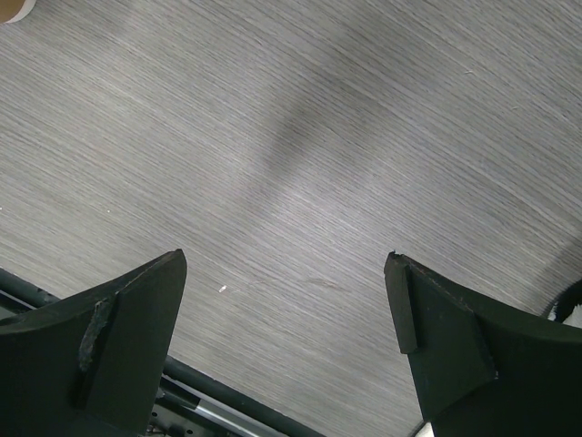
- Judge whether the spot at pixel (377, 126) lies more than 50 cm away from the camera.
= nope
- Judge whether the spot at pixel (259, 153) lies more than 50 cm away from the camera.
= nope
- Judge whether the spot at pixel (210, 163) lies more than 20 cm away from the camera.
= yep
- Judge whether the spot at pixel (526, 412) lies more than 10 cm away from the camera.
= nope
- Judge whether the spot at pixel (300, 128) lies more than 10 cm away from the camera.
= yep
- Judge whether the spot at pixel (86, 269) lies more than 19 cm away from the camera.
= yep
